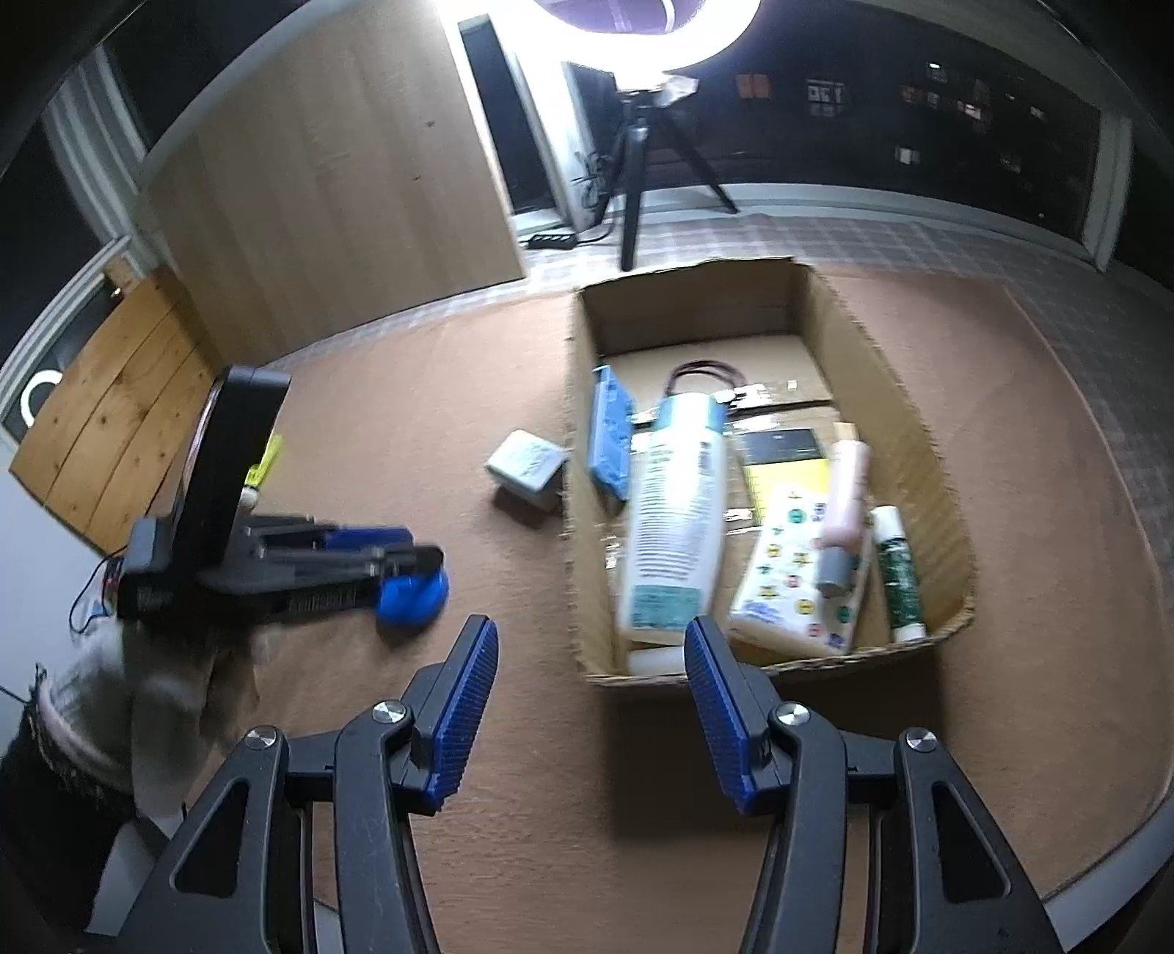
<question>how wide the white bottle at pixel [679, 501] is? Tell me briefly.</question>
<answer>Just about 1.8 in.</answer>
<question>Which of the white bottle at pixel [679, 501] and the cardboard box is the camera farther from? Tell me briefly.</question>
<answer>The cardboard box is further away.</answer>
